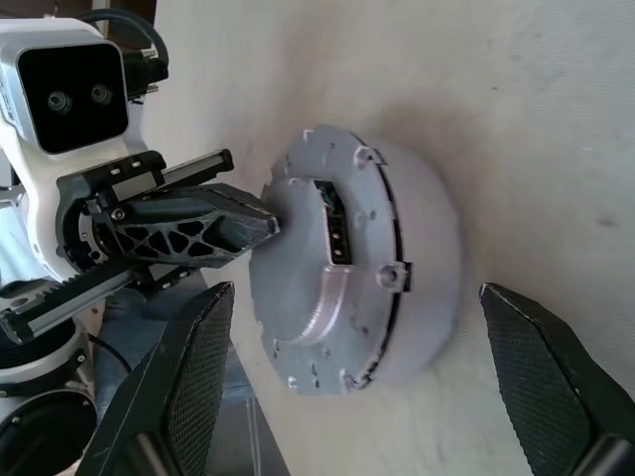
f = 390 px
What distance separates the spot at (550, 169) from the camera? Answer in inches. From the lens, the spot at (550, 169) is about 3.8 inches away.
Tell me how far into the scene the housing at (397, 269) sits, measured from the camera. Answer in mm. In this image, the depth of the housing at (397, 269) is roughly 95 millimeters.
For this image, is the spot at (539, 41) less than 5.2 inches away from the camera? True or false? true
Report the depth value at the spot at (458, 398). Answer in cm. The camera is separated from the spot at (458, 398) by 11.6 centimeters.
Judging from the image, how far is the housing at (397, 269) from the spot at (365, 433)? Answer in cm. The direct distance between the housing at (397, 269) and the spot at (365, 433) works out to 8.9 centimeters.
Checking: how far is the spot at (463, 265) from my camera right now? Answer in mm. Measured from the camera, the spot at (463, 265) is 114 millimeters away.
